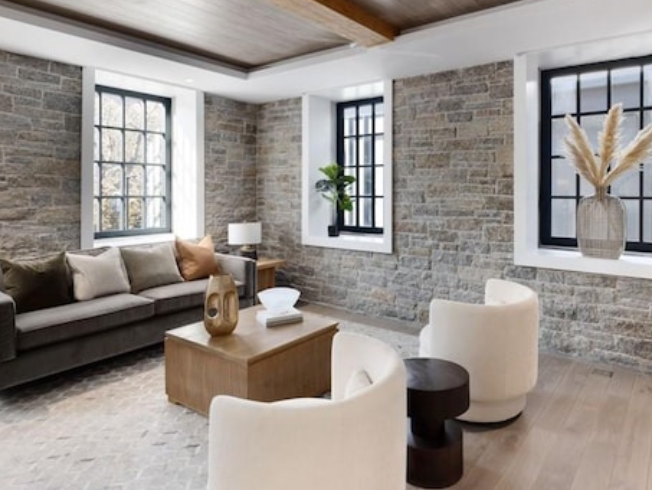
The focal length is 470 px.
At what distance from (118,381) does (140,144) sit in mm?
2904

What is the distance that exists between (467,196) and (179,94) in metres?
3.48

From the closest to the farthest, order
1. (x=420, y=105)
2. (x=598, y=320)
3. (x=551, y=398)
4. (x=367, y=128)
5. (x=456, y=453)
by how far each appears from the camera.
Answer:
1. (x=456, y=453)
2. (x=551, y=398)
3. (x=598, y=320)
4. (x=420, y=105)
5. (x=367, y=128)

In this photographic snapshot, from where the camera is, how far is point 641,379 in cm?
326

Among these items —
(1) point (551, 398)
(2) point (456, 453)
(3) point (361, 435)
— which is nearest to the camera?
(3) point (361, 435)

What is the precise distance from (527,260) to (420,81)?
2.01 m

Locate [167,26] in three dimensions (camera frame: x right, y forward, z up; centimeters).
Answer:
(-123, 376, 172)

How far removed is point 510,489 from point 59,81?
185 inches

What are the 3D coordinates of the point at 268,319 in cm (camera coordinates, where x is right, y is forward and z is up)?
(-38, 318, -50)

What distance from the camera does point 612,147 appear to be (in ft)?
11.3

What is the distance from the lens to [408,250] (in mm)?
4767

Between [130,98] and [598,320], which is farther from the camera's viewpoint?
[130,98]

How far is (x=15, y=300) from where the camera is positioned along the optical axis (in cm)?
350

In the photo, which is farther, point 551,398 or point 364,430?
point 551,398

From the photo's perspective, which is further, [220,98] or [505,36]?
[220,98]

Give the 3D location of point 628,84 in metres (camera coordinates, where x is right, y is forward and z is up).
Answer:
(2.51, 3.72, 1.33)

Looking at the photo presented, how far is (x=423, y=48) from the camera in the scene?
375 centimetres

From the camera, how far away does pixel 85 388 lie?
3.37 m

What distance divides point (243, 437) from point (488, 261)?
3387 mm

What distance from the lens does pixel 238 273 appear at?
15.8 ft

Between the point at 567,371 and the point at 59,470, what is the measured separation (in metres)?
3.32

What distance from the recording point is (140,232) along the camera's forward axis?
5.38 m

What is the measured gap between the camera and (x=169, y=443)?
260cm
